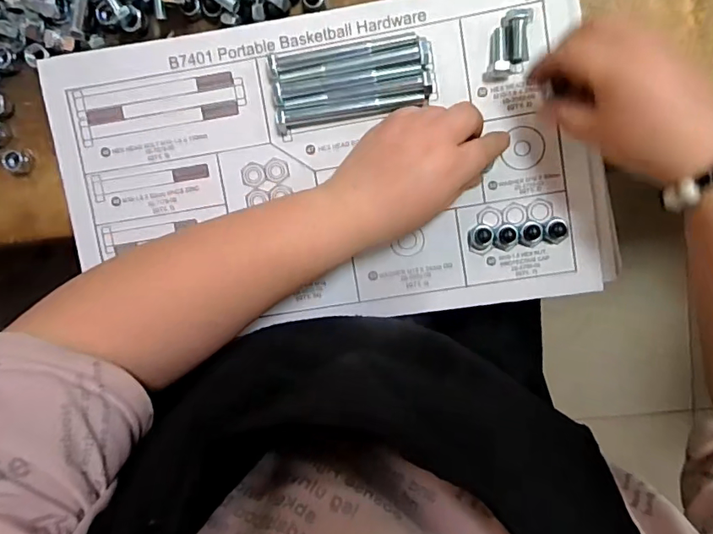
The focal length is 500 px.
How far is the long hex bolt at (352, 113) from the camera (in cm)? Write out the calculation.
Opposite edges: (276, 122), (427, 103)
Physical size ≈ 10.8 cm
Size in pixels = sqrt((427 - 276)^2 + (122 - 103)^2) = 152 px
Distance = focal length * physical size / size in pixels = 500 * 10.8 / 152 = 35.5 cm
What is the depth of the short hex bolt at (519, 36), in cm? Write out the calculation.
Opposite edges: (518, 8), (512, 64)
Physical size ≈ 3.8 cm
Size in pixels = sqrt((518 - 512)^2 + (64 - 8)^2) = 56 px
Distance = focal length * physical size / size in pixels = 500 * 3.8 / 56 = 33.9 cm
